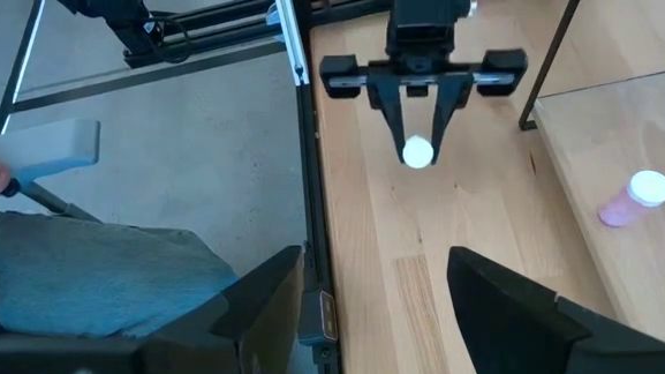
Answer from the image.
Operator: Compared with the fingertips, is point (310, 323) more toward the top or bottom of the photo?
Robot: Point (310, 323) is nearer the bottom of the photo than the fingertips.
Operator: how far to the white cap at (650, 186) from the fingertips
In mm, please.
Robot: Estimated at 285 millimeters.
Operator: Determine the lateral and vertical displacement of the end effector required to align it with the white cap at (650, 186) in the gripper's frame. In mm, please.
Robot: It's 222 millimeters right and 28 millimeters down.
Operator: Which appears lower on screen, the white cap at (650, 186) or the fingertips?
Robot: The fingertips are lower in the photo.
